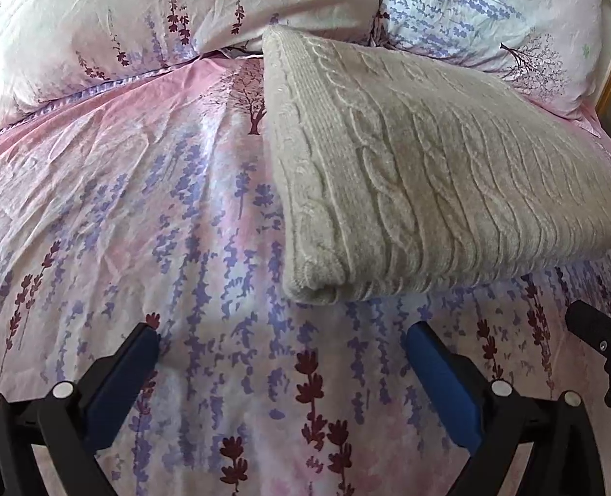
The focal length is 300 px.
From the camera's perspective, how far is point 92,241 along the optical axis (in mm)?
129

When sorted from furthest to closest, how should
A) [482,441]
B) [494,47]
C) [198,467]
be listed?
1. [494,47]
2. [198,467]
3. [482,441]

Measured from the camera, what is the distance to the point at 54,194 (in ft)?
0.479

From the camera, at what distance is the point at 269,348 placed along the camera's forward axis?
0.102 metres

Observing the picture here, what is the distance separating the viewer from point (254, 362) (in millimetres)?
99

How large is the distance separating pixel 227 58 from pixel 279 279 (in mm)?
248

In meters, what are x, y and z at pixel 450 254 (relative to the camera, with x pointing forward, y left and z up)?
(0.097, -0.051, -0.002)

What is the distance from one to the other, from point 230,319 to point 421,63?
19.1 centimetres

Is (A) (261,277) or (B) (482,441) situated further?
(A) (261,277)

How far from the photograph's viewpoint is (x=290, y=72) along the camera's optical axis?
12.8cm

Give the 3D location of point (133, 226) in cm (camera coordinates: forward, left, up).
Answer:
(13.6, 8.8, 1.1)

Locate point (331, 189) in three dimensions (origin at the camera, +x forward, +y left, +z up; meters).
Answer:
(0.097, -0.009, 0.019)

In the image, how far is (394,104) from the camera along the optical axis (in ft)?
0.361

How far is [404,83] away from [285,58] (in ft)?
0.212

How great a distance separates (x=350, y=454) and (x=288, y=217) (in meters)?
0.084

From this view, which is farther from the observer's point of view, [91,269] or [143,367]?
[91,269]

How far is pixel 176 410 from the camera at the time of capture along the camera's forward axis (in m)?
0.085

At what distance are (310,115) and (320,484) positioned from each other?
13.3 cm

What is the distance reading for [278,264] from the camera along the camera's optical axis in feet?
0.396

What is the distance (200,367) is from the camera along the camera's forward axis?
9.6 centimetres

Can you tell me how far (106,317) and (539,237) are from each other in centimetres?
19.1

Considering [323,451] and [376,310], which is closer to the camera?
[323,451]

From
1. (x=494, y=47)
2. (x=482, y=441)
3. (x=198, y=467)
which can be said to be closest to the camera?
(x=482, y=441)
